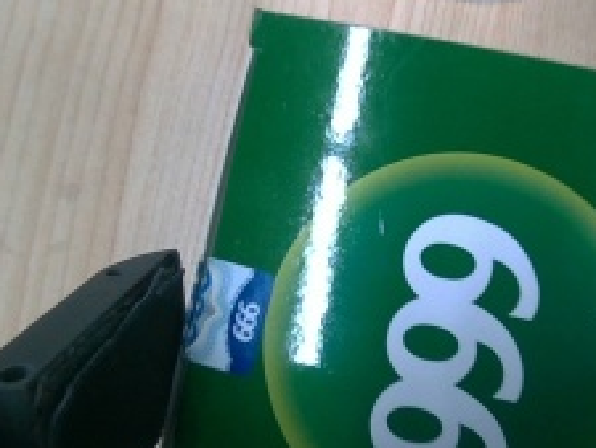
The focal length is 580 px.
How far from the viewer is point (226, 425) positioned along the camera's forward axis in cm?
7.6

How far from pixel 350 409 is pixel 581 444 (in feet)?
0.11

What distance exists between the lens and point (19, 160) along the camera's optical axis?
0.607 ft

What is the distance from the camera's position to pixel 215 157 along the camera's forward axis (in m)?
0.17

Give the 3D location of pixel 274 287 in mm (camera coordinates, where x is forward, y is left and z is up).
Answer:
(86, 3, -9)

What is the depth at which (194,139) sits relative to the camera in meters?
0.18

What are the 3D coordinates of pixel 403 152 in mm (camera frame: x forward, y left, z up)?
(84, -16, 11)

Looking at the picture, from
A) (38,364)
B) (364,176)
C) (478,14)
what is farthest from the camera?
(478,14)

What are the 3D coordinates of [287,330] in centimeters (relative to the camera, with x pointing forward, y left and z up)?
(8.5, 0.1, -1.5)

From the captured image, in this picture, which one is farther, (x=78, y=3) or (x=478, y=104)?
(x=78, y=3)

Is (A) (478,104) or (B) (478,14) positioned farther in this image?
(B) (478,14)

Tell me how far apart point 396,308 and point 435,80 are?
34 millimetres

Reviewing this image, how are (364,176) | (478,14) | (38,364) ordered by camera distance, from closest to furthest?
(38,364) → (364,176) → (478,14)

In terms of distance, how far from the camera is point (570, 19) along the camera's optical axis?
0.522 feet

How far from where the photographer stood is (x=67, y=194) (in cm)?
18.1

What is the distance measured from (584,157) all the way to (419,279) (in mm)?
30

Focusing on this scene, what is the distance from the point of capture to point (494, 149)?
8.2 cm

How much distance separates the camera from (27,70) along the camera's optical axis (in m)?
0.19

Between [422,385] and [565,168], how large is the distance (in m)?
0.04

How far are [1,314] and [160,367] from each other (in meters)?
0.12

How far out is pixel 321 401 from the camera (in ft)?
0.27

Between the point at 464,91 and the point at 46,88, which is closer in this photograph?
the point at 464,91

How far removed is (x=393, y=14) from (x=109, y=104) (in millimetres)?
88
